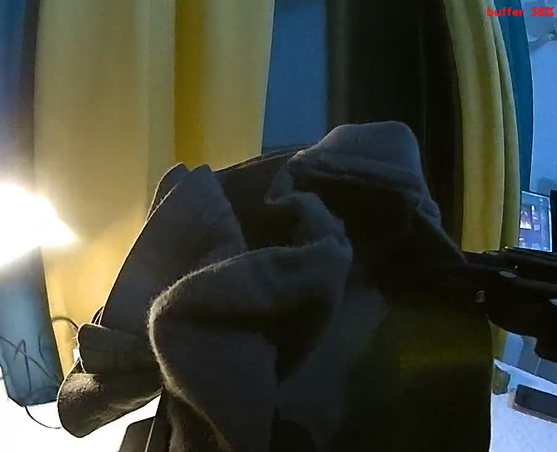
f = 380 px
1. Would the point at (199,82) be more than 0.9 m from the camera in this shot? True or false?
false
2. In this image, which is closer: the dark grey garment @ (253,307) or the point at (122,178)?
dark grey garment @ (253,307)
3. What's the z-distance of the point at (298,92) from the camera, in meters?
1.057
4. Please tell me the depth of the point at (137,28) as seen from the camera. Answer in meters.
0.404
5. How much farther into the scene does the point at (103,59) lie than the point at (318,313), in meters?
0.313
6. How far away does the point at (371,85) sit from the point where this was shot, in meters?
1.176
